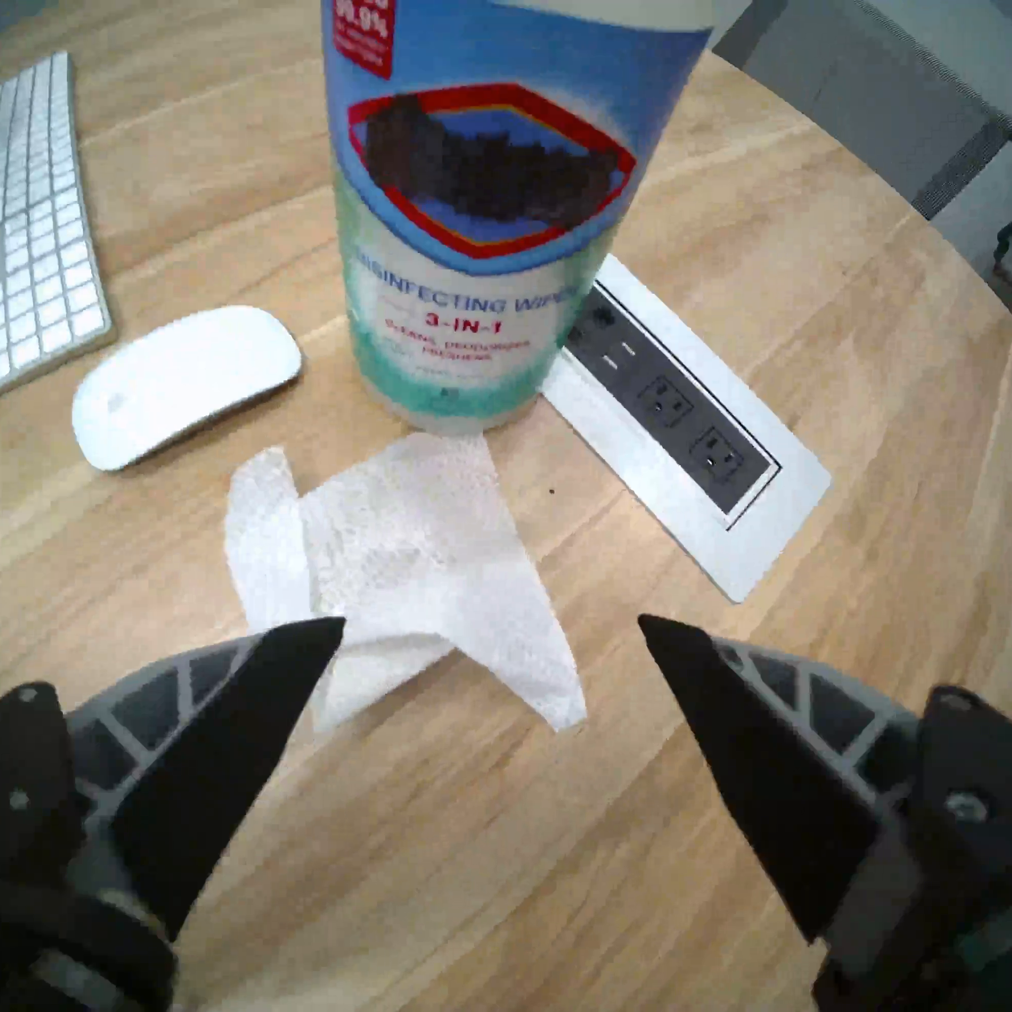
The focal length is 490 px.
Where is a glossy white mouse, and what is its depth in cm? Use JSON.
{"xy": [211, 360], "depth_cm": 22.5}
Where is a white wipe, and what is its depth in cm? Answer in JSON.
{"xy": [415, 553], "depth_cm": 19.8}
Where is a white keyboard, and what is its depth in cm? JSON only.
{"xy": [21, 300], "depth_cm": 22.4}
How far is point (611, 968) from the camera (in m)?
0.17
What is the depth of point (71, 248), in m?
0.24
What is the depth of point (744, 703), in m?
0.08
